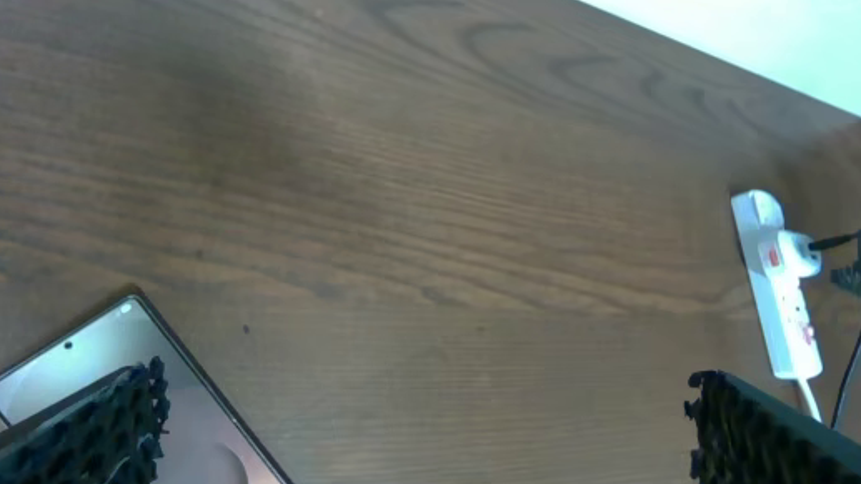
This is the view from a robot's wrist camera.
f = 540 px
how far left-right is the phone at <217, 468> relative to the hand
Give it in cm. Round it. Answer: 12 centimetres left.
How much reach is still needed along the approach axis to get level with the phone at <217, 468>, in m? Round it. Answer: 0.13 metres.
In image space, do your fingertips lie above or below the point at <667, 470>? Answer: Above.
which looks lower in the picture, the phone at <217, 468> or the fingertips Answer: The phone at <217, 468>.
